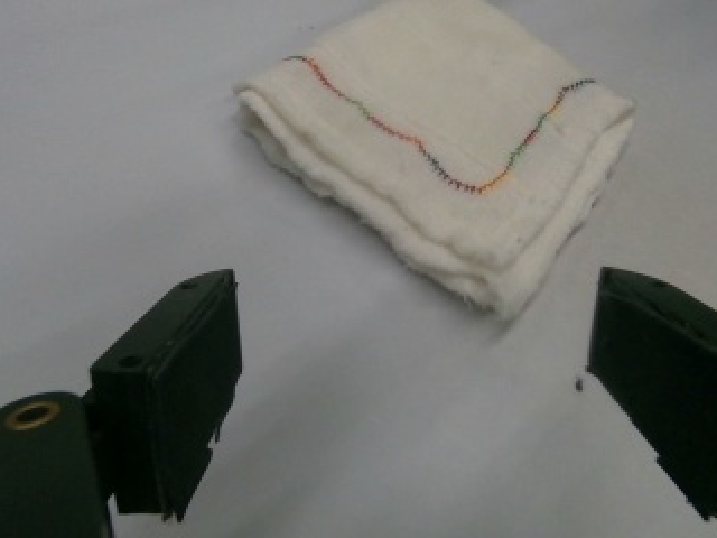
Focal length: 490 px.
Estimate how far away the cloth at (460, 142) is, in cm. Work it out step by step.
Real size ≈ 13.2 cm
Edges: (316, 43), (580, 225)
Size in pixels = √((580 − 316)² + (225 − 43)²) = 321 px
Distance = focal length × real size ÷ size in pixels = 490 × 13.2 ÷ 321 = 20.1 cm
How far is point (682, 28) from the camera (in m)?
0.319
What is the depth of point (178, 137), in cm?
19.1
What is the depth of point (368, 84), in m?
0.200
